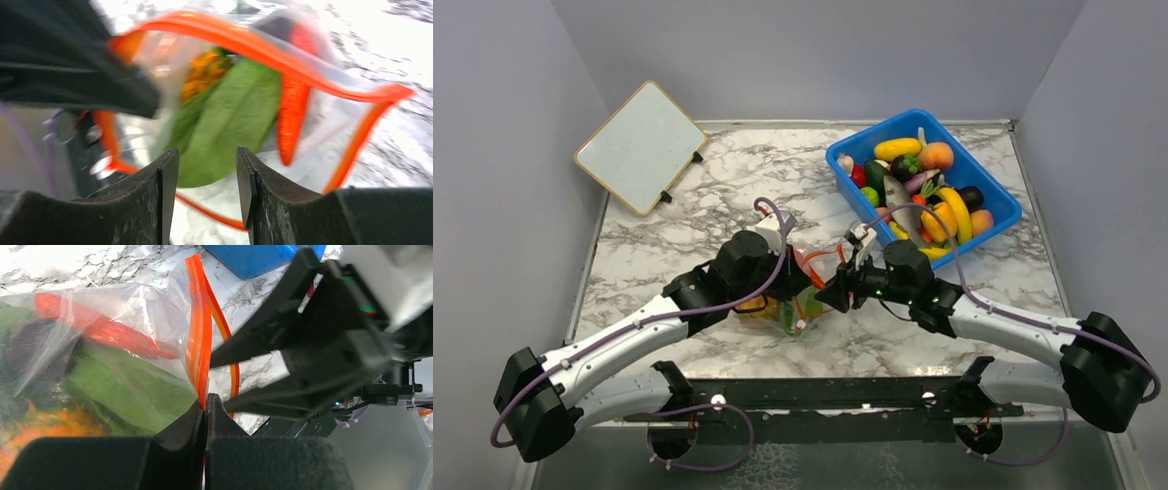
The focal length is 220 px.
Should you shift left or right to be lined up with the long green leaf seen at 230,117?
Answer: Right
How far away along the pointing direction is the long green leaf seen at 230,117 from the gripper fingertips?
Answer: Around 66 mm
